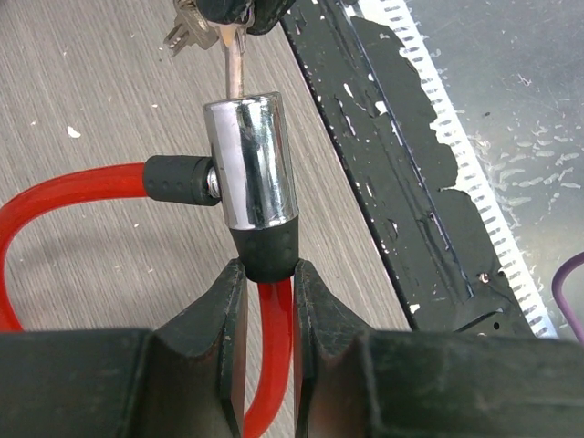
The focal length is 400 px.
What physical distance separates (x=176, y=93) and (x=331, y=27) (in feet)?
0.51

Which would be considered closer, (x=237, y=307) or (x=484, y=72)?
(x=237, y=307)

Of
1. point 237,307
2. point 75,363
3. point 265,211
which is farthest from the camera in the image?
point 265,211

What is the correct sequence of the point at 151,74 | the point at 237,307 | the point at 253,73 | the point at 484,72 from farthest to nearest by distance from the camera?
1. the point at 484,72
2. the point at 253,73
3. the point at 151,74
4. the point at 237,307

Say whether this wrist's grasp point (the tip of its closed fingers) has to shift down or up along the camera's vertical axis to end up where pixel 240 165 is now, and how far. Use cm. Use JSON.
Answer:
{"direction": "up", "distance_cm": 3.4}

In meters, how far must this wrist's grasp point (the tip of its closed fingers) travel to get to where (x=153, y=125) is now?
0.20

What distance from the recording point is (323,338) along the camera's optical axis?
7.6cm

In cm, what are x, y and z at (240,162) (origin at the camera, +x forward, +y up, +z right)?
(11.5, 1.6, -1.5)

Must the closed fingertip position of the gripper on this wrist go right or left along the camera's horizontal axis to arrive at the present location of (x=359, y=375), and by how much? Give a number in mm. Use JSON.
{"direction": "right", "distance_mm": 16}

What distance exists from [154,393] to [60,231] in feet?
0.90

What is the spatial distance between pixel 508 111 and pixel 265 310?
14.33 inches

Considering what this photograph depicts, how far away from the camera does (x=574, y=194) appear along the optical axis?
39.9 cm

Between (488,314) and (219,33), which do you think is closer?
(219,33)

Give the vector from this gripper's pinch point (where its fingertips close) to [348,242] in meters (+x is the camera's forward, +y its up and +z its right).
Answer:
(0.179, -0.001, 0.056)

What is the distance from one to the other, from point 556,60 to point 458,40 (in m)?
0.12

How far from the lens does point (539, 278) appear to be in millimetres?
371

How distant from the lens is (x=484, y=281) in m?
0.35

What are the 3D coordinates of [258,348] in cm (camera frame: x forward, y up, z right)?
(29.4, -9.7, -2.5)

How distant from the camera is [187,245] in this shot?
0.29 meters

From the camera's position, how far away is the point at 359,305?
0.32 meters

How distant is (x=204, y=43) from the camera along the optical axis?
4.83 inches

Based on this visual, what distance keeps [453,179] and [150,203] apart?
0.26 m

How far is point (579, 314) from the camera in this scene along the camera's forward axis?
1.236ft

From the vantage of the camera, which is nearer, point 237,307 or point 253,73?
point 237,307

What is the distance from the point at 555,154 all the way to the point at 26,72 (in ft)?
1.56

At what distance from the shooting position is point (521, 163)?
0.39m

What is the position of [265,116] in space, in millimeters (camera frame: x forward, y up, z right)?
(113, 30, -8)
